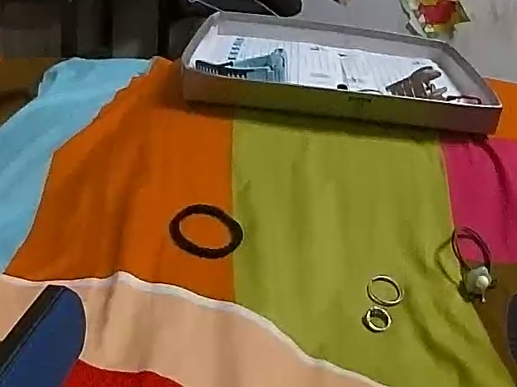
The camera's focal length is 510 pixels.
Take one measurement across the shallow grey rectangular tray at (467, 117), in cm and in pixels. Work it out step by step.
True size ~ 37.4 cm
Edges: (183, 53), (491, 88)
Apparent size = sqrt((491 - 183)**2 + (88 - 53)**2) = 310 px
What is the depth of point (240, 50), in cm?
65.9
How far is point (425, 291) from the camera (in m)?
0.413
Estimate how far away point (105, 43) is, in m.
2.355
